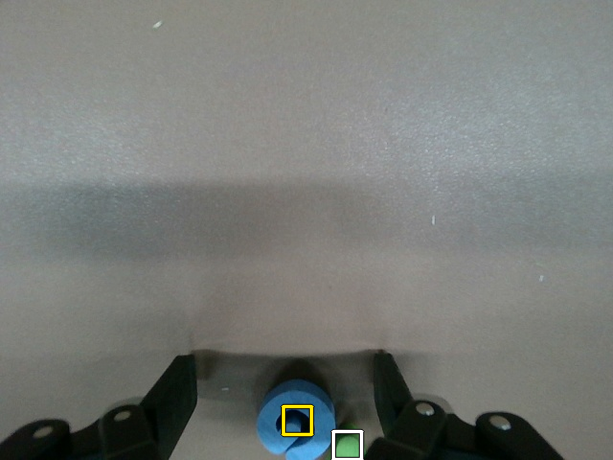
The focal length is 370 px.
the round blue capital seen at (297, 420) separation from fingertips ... 2.3 cm
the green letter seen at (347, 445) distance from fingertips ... 4.1 cm
